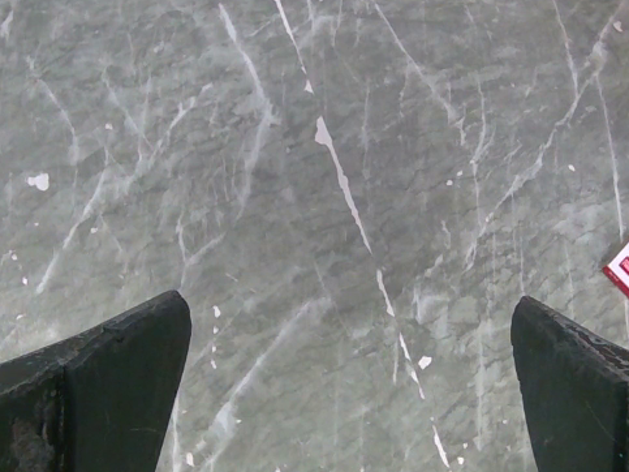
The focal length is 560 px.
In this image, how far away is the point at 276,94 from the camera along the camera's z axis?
15.33 inches

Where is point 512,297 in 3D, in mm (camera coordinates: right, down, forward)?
(129, 40, 354)

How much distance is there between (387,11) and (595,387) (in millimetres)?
381

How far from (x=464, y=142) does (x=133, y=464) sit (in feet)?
1.061

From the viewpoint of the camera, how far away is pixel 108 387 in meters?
0.107

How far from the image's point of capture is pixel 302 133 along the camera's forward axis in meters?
0.381

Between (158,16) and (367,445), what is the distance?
31.7 cm

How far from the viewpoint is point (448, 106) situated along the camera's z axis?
0.395 m

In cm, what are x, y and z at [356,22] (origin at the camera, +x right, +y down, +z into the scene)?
(3.1, -15.7, 41.2)

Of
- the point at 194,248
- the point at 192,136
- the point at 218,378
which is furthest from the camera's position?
the point at 192,136

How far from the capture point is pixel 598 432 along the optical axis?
3.45 inches

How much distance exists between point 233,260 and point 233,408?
0.287 ft

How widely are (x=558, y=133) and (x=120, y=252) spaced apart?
0.308 meters

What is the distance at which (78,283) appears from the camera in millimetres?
342

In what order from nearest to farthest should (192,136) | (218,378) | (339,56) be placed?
1. (218,378)
2. (192,136)
3. (339,56)

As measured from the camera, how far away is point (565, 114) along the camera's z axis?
400 millimetres

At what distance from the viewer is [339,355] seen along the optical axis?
33.7cm

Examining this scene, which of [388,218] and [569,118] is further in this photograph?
[569,118]

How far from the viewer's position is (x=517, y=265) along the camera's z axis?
1.185 ft

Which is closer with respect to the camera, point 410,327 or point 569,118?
point 410,327

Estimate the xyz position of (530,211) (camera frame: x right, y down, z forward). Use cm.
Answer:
(14.9, -1.7, 37.4)

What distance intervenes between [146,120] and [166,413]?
0.278 metres
